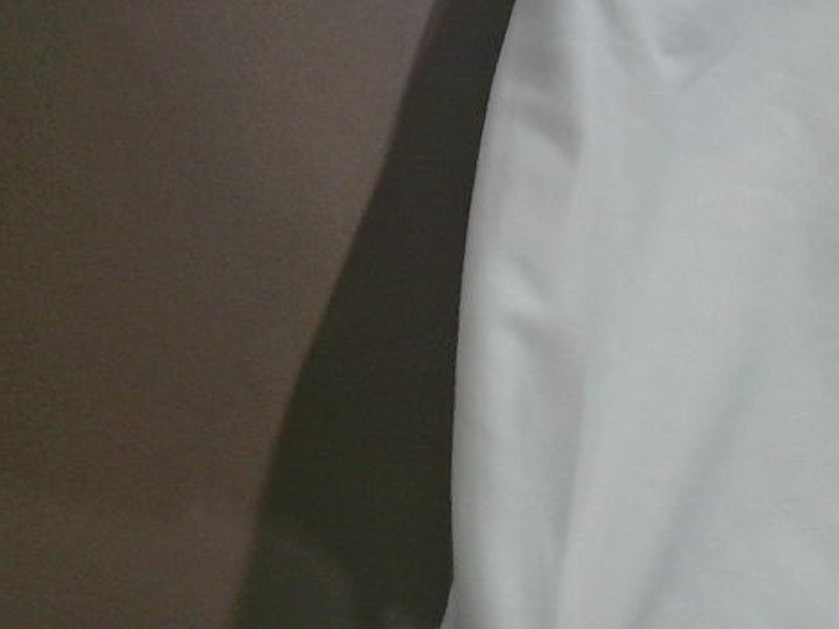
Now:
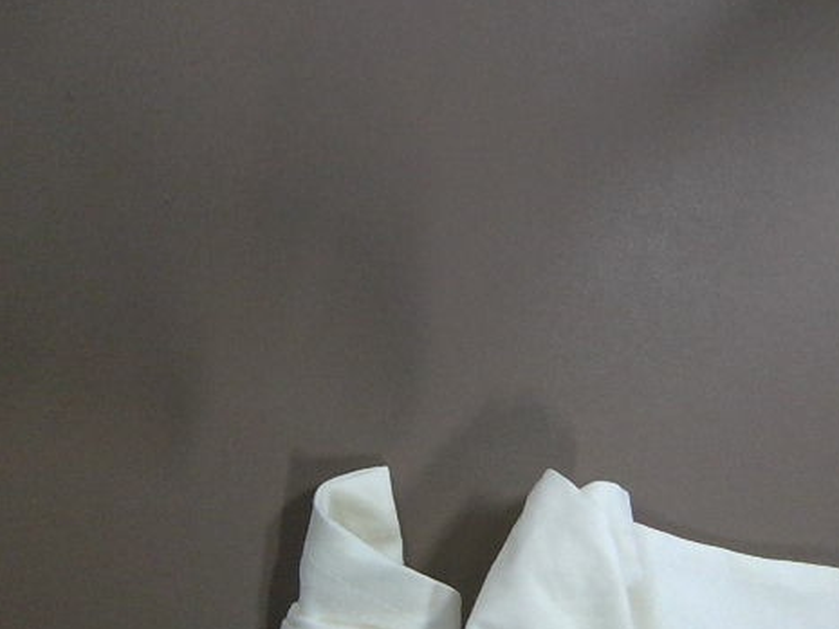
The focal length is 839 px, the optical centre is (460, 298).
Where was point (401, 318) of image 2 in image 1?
out of view
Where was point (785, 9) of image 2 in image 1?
out of view
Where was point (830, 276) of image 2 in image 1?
out of view
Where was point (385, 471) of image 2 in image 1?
out of view
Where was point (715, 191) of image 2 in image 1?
out of view
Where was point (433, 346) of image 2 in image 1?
out of view
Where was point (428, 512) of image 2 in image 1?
out of view
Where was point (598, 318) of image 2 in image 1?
out of view
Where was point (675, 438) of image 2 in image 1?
out of view
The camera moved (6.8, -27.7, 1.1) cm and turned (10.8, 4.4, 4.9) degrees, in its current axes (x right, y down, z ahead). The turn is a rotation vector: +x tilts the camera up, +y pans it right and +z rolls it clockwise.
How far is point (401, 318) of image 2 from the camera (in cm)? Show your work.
Match in image 1: out of view, so can't triangulate
Depth by eye: about 25.7 cm
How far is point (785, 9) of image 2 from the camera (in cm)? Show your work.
Match in image 1: out of view, so can't triangulate
Depth by eye: about 31.4 cm
